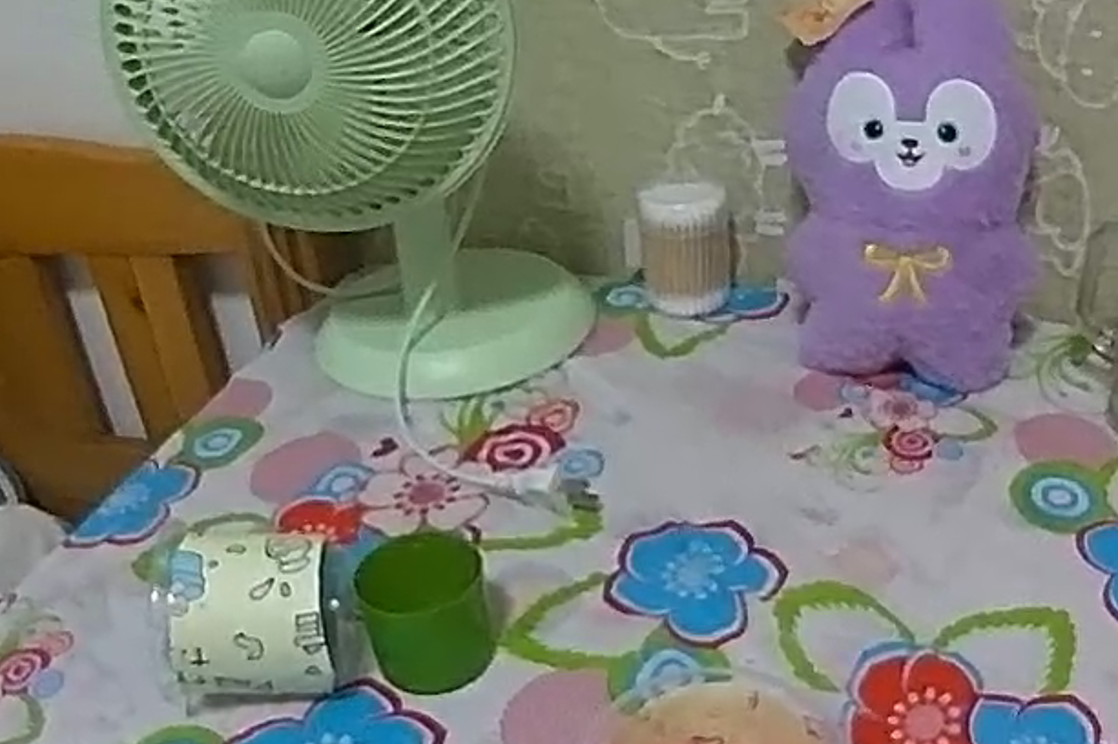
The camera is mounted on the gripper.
**Thinking about their actual sizes, which is smaller, the small green cup or the purple plush toy?**
the small green cup

**Would moving the green desk fan left or right bring it to the horizontal centre of the image?**
right

**The purple plush toy doesn't move. Which way, right or left, does the green desk fan need to travel in the image to reach it?**
right

**If the purple plush toy were picked up and set down at the small green cup, which way would it have moved across the image: left or right?**
left

**In the image, to move the small green cup to the purple plush toy, is the direction down or up?**
up

